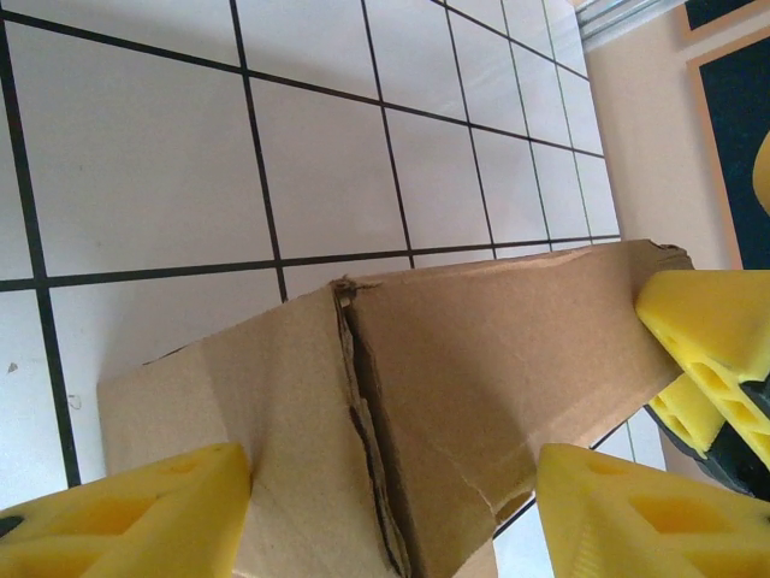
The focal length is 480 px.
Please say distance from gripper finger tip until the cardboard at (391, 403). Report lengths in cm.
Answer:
2.1 cm away.
